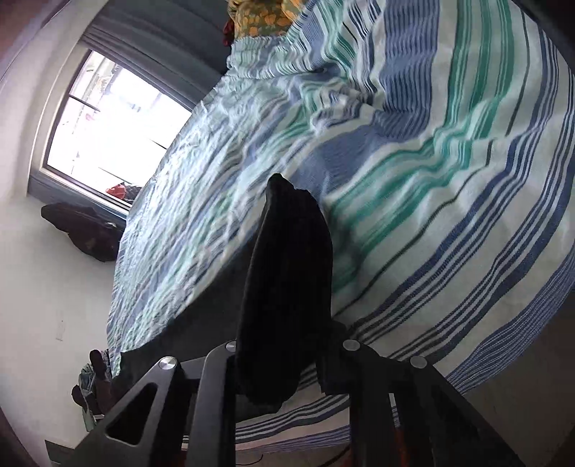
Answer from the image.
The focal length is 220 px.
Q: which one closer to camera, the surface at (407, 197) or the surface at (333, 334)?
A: the surface at (333, 334)
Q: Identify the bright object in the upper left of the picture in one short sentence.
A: It is a window with daylight coming through it.
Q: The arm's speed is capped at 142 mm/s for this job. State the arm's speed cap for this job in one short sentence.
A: The arm's speed is capped at 142 mm/s.
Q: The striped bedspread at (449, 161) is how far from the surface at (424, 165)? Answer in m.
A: 0.019 m
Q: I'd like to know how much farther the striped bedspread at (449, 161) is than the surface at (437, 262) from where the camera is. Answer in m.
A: 0.021 m
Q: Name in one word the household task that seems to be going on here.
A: Bedmaking
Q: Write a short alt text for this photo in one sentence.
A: A tilted, wide-angle view of a room shows a striped bedspread, a bright window and a dark gripper in the foreground.
